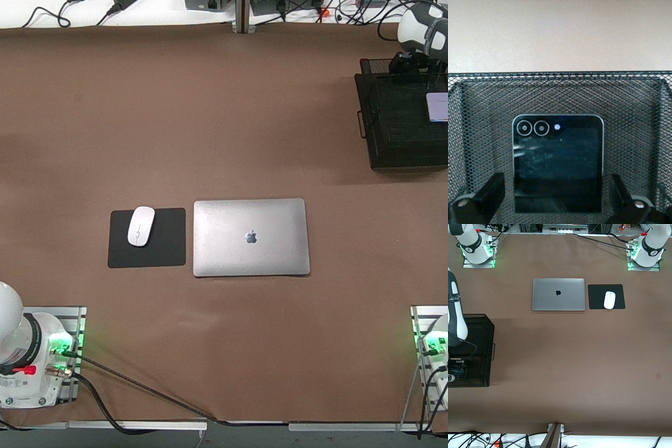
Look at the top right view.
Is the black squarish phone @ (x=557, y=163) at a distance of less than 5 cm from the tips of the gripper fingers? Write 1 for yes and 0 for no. 1
